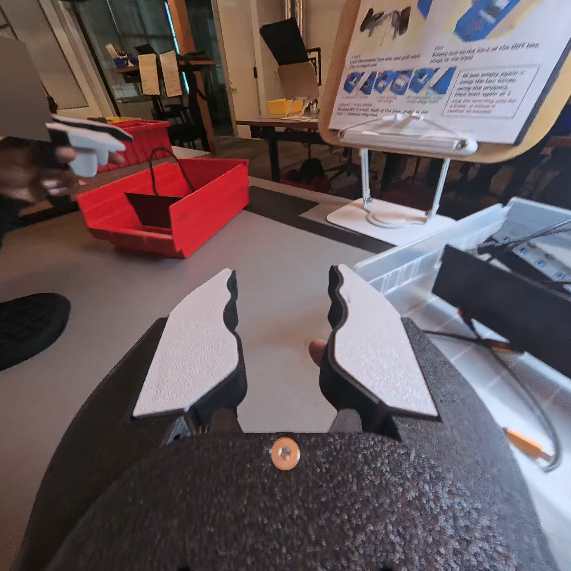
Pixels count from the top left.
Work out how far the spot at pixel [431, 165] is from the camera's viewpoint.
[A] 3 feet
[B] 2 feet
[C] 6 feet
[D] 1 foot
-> [C] 6 feet
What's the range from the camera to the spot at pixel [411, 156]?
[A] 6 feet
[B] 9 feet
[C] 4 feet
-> [B] 9 feet
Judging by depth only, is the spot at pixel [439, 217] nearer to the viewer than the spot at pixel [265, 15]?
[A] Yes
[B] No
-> [A] Yes
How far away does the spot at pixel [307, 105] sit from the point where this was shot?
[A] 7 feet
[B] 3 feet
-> [A] 7 feet
